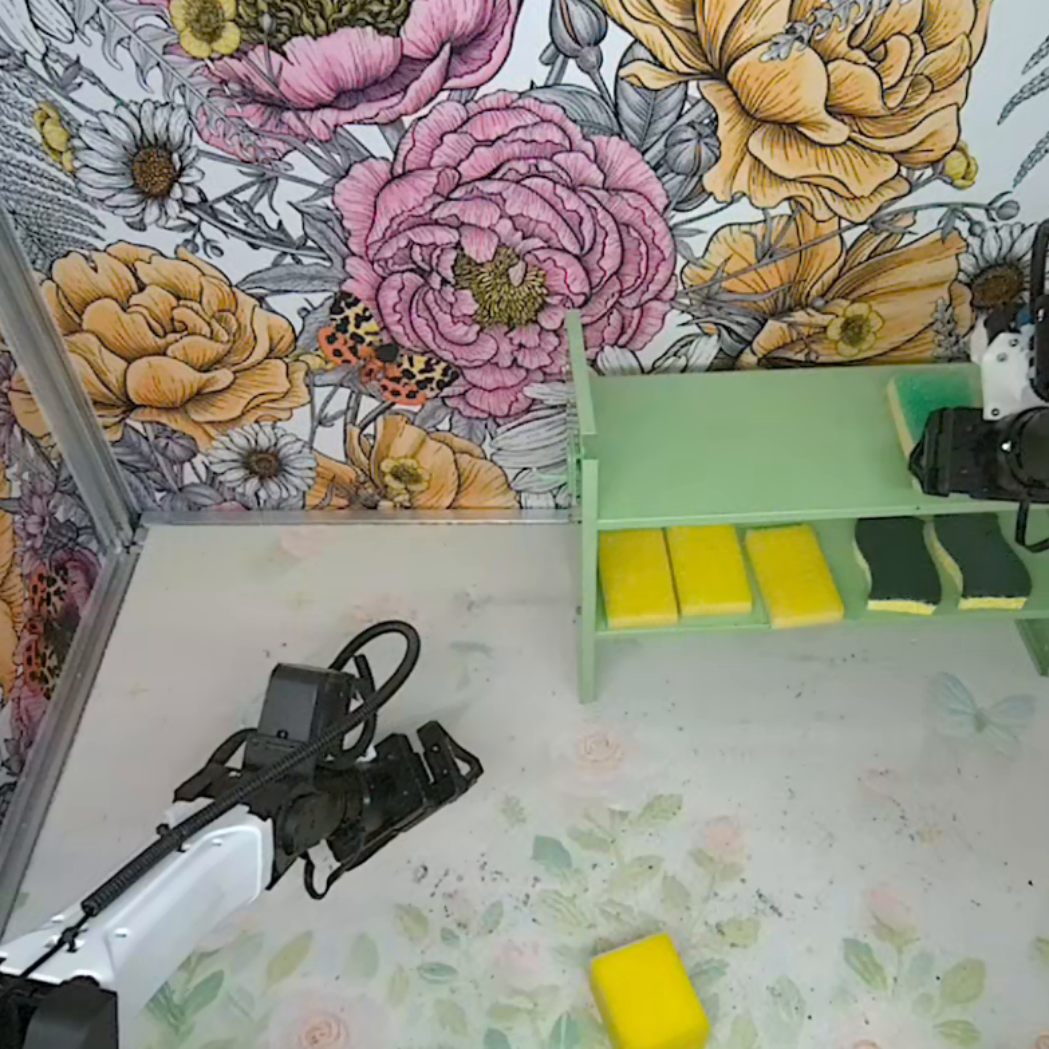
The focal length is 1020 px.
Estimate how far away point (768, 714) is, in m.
1.063
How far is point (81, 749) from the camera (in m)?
1.035
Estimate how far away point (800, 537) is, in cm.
103.6
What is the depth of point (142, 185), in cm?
97.4
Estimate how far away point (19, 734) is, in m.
1.067
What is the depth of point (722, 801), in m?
1.000
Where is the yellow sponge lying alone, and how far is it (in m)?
(654, 1014), 0.823 m
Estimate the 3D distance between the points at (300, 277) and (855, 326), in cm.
58.6
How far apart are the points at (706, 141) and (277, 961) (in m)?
0.836
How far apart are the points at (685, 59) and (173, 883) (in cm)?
78.3
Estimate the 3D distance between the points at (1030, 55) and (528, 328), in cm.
52.2
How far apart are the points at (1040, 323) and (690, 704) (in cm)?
52.0
